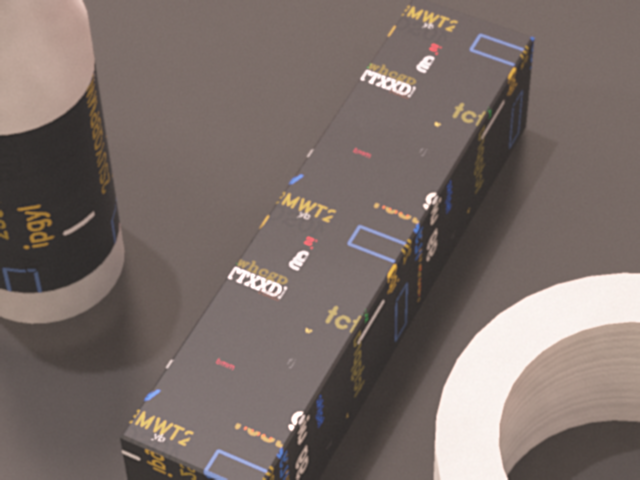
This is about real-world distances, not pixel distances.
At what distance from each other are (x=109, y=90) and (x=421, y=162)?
0.128 m

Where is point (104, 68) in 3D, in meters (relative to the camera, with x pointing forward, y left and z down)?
(0.664, 0.071, -0.056)

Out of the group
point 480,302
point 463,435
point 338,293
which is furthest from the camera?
point 480,302

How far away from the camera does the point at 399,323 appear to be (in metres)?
0.585

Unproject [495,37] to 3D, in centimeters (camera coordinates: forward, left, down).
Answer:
(61.1, -5.3, -6.1)

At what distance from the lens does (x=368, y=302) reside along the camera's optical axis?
1.806 ft

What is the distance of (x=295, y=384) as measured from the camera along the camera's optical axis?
1.753ft

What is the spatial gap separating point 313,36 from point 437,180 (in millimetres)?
113

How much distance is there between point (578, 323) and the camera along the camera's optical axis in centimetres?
53.8

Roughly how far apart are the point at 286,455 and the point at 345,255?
6.4 centimetres

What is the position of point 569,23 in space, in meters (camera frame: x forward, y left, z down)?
(0.673, -0.083, -0.072)

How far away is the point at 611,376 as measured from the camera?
55.8 cm

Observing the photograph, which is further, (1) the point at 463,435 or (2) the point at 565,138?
(2) the point at 565,138

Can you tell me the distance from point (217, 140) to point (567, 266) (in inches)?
4.71

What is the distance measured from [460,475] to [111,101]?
20.7 cm

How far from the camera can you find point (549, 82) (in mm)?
657

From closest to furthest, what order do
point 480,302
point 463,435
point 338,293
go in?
1. point 463,435
2. point 338,293
3. point 480,302

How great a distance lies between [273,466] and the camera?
0.519 meters

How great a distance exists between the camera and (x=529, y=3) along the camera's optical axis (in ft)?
2.228

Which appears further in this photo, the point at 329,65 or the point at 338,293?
the point at 329,65

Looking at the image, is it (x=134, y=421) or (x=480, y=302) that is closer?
(x=134, y=421)

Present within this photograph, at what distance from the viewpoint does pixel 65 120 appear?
0.540 meters

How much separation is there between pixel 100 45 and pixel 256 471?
205mm
